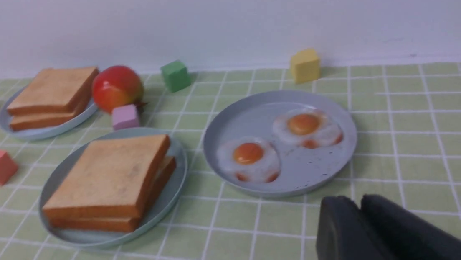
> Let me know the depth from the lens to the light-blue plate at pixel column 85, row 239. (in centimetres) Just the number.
42.7
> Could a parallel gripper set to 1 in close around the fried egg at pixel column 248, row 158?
No.
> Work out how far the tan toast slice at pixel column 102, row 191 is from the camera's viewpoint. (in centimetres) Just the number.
41.5
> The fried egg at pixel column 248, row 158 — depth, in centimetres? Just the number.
46.4
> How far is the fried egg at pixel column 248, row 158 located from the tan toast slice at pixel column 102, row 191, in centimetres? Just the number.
17.7
